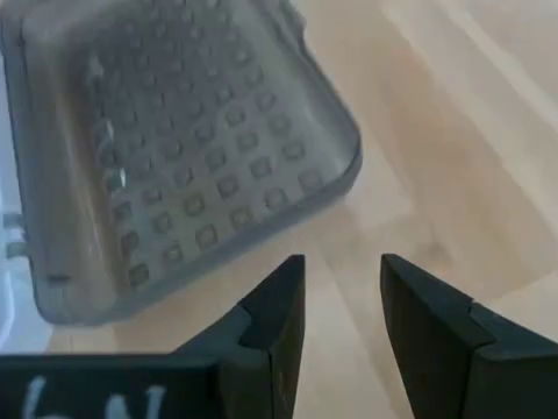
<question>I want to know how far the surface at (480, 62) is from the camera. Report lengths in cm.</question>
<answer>That's 20.1 cm.</answer>
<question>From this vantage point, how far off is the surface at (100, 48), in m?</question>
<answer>Its depth is about 0.236 m.</answer>
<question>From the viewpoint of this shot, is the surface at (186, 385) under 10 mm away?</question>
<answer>no</answer>
